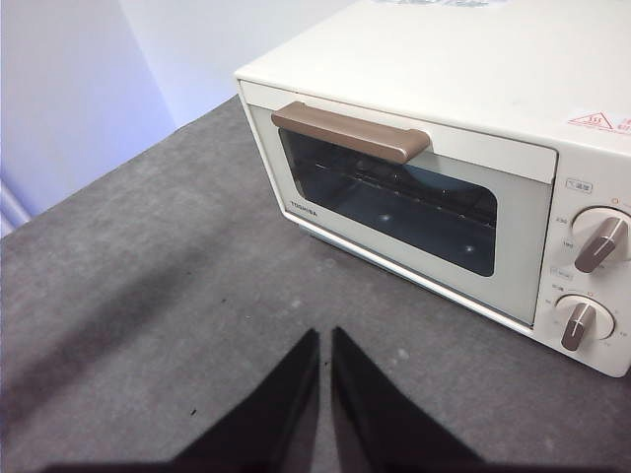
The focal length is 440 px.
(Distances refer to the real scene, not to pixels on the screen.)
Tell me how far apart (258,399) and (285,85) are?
30.8 cm

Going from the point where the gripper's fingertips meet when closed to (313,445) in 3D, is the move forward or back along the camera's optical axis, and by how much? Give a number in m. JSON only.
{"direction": "back", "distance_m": 0.017}

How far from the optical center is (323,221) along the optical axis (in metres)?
0.46

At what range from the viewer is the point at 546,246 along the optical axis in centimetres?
27.6

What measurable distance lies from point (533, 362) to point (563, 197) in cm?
17.2

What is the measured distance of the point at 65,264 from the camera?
59.2cm

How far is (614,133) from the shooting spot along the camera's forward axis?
0.729 feet

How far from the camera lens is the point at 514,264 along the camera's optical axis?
1.012 feet

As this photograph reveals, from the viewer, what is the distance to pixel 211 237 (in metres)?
0.57

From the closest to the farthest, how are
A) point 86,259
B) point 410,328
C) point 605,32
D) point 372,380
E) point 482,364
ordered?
point 372,380
point 605,32
point 482,364
point 410,328
point 86,259

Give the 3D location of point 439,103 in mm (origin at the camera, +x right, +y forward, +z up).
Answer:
(71, 275, 81)

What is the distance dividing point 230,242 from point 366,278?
7.44 inches

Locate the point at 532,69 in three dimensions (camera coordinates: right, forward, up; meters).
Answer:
(0.133, 0.284, 0.105)

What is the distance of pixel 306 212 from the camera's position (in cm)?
47.5

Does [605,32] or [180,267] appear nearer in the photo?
[605,32]

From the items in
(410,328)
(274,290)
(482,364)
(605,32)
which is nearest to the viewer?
(605,32)

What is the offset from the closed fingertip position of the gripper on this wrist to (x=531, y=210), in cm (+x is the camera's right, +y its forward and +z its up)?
(12.4, 14.5, 4.4)

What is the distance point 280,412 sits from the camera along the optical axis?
7.9cm

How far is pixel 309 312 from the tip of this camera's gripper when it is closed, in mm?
326

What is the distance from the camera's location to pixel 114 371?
0.44 metres

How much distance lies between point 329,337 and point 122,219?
39.2 centimetres

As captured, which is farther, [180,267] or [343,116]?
[180,267]

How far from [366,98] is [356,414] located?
25.5 cm

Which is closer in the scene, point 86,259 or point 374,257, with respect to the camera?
point 374,257

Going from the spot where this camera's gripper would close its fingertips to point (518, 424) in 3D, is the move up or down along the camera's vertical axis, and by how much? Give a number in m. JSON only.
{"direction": "down", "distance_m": 0.109}

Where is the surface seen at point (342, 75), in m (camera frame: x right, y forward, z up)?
(0.014, 0.333, 0.120)

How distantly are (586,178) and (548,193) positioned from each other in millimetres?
24
